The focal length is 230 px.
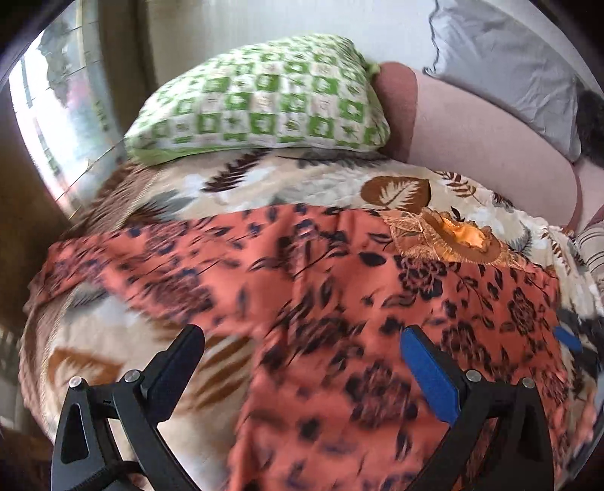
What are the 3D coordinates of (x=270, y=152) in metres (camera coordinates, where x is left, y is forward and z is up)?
(0.054, 0.379, 0.191)

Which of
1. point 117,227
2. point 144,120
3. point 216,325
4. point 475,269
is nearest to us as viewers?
point 216,325

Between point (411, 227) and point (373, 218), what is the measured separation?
52 millimetres

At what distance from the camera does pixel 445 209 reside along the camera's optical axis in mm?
318

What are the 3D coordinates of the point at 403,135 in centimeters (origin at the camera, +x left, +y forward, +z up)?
(-23.1, 43.0, 28.0)

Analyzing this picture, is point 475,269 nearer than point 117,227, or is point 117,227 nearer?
point 475,269

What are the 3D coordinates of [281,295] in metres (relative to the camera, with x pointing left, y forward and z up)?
(0.018, 0.214, -0.034)

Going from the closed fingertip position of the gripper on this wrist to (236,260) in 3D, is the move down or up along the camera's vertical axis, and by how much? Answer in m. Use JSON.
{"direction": "up", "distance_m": 0.034}

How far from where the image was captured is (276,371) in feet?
0.541

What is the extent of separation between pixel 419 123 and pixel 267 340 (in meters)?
0.520

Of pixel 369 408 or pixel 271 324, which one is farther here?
pixel 271 324

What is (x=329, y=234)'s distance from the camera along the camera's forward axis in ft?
0.850

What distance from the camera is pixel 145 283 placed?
213 mm

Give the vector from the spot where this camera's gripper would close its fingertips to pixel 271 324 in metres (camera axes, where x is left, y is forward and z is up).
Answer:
(0.025, 0.063, -0.022)

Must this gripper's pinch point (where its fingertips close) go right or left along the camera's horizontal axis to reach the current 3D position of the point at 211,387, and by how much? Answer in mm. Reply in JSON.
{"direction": "left", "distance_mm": 64}

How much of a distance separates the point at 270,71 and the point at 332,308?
393 mm

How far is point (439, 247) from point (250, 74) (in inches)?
16.25

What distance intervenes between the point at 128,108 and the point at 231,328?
95.9 centimetres

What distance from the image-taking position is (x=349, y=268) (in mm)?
231

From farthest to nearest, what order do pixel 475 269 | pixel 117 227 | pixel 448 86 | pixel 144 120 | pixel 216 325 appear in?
pixel 448 86, pixel 144 120, pixel 117 227, pixel 475 269, pixel 216 325

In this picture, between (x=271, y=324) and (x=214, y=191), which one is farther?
(x=214, y=191)

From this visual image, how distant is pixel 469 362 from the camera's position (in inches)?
6.16

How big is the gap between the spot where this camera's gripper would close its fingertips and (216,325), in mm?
94

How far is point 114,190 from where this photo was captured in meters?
0.331

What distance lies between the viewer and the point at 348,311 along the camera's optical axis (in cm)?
20.6

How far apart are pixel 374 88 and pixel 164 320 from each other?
60.4 centimetres

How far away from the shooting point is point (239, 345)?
0.574 ft
